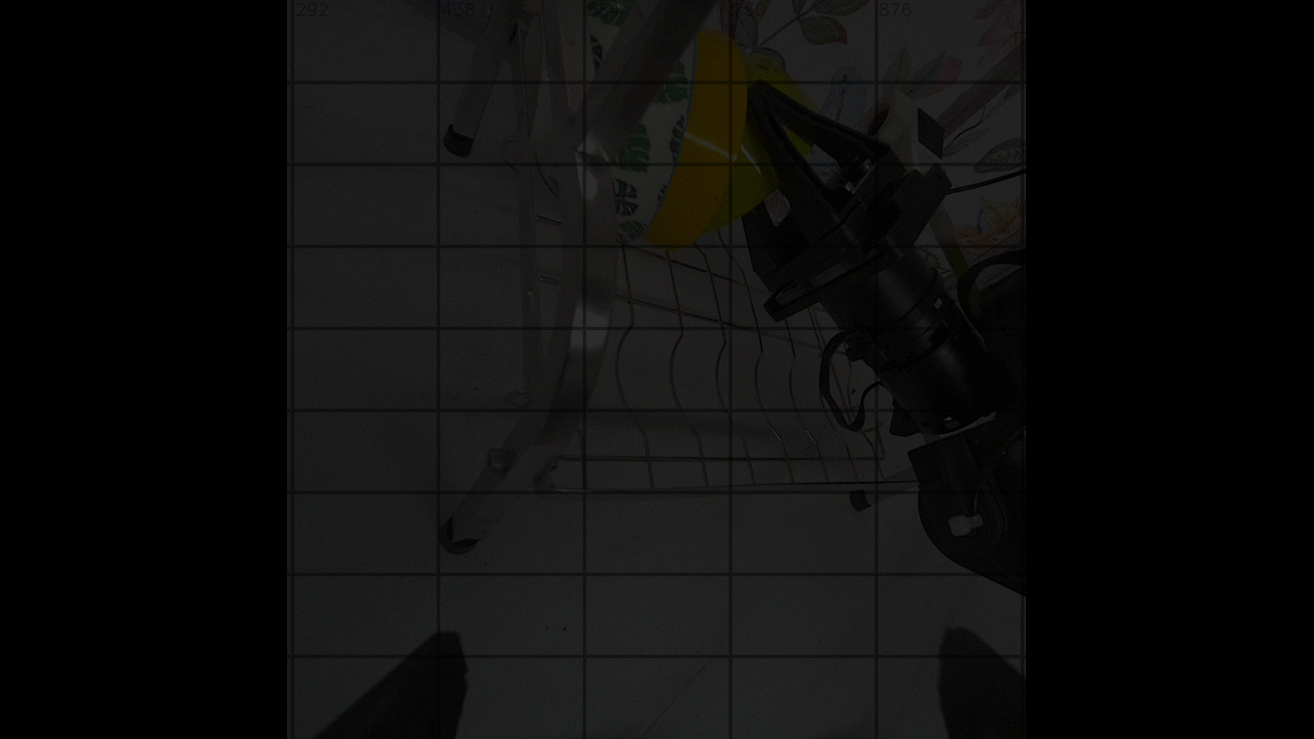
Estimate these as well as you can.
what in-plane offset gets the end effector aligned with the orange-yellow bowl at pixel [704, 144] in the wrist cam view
right: 0.004 m, then up: 0.077 m

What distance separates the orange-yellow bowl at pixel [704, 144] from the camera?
0.233 m

